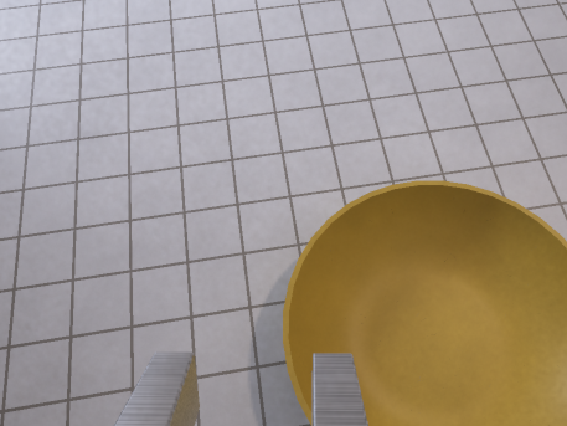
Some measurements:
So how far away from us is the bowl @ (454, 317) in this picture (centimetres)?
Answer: 27.5 centimetres
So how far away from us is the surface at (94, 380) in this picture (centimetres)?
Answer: 27.3 centimetres
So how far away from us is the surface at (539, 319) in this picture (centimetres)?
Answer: 26.6 centimetres
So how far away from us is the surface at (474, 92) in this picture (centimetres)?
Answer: 34.8 centimetres
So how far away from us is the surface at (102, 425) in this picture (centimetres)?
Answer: 26.3 centimetres
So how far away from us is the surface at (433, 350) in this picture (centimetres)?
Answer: 26.8 centimetres
